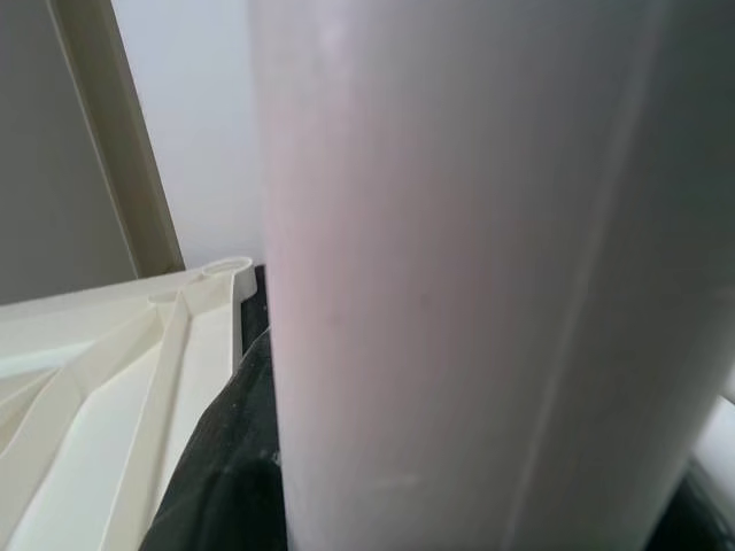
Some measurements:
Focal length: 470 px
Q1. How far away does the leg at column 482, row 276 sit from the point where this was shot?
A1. Approximately 4.9cm.

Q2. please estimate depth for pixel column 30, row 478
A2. Somewhere near 25.4cm.

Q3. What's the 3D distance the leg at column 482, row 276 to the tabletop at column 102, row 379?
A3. Around 37.0cm.

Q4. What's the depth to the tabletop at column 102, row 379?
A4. About 34.4cm from the camera.

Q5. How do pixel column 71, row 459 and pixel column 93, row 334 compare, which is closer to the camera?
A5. It looks like pixel column 71, row 459 is nearer.

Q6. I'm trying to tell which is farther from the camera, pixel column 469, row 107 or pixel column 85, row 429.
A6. My answer is pixel column 85, row 429.

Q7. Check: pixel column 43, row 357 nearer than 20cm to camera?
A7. nope

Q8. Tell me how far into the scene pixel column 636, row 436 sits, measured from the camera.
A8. 6.1cm.

